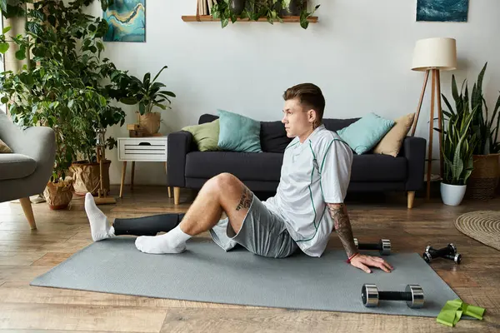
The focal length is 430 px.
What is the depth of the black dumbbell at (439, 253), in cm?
225.6
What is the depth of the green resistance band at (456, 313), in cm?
162.9
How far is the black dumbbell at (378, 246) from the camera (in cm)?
231.2
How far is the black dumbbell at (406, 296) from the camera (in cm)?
164.6
